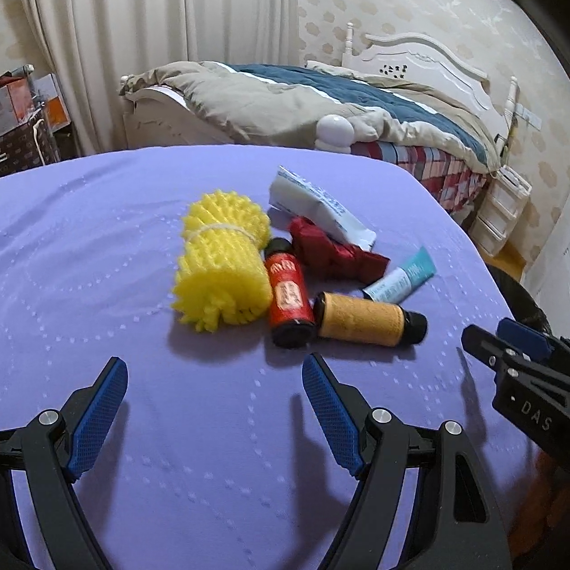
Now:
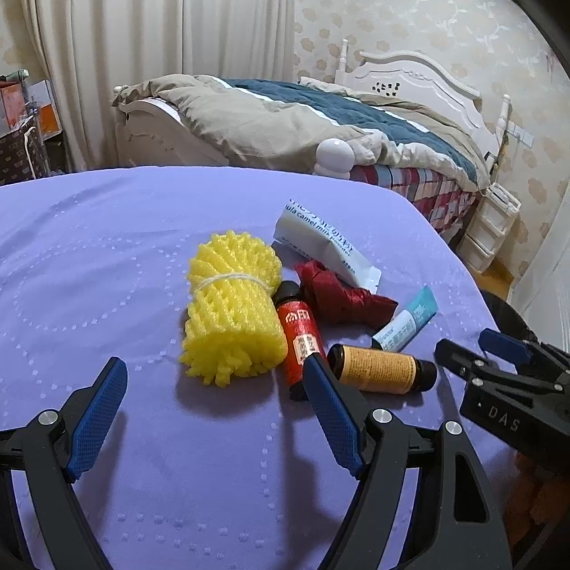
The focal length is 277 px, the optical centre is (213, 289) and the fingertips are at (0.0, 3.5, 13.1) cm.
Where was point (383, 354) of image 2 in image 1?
[368, 302]
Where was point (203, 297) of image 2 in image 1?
[191, 246]
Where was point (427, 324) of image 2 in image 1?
[424, 284]
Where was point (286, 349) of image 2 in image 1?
[270, 294]
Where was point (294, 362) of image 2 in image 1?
[275, 306]
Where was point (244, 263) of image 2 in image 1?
[229, 216]
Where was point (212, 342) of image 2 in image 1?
[197, 284]
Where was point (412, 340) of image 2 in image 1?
[407, 298]
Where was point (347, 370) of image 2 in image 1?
[329, 315]
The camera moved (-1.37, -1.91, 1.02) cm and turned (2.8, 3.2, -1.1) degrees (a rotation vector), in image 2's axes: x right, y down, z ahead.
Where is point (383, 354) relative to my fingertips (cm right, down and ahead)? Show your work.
Same point in image 1: (368, 302)
Lens distortion: too large to triangulate
Depth ≈ 12.4 cm
Right of the camera ≈ 9.0 cm
Down from the camera ≈ 3.4 cm
From the fingertips = (right, down, depth) − fingertips = (9.0, 3.4, 12.4) − (0.0, 3.5, 13.1) = (9.0, -0.1, -0.7) cm
Between the fingers? no
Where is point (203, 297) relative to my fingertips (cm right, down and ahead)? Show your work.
Same point in image 1: (191, 246)
Lens distortion: small
With the camera's turn undone = (191, 246) rotated by (-2.8, -3.2, 1.1) degrees = (176, 259)
Shift in y = 259 − 297 = -38 px
Pixels from centre = 259 − 289 = -30 px
Depth = (focal length × move down − pixels from centre × move ahead) / shift = (277 × (-1.91) − (-30) × 1.02) / (-38) = (-529.07 − (-30.6)) / (-38) = -498.47 / (-38) = 13.1 cm
Right of the camera = (x − centre x) × depth / focal length = (203 − 213) × 13.1 / 277 = -0.5 cm
Down from the camera = (y − centre y) × depth / focal length = (297 − 289) × 13.1 / 277 = 0.4 cm
From the fingertips = (right, down, depth) − fingertips = (-0.5, 0.4, 13.1) − (0.0, 3.5, 13.1) = (-0.5, -3.1, 0.0) cm
Between the fingers? no
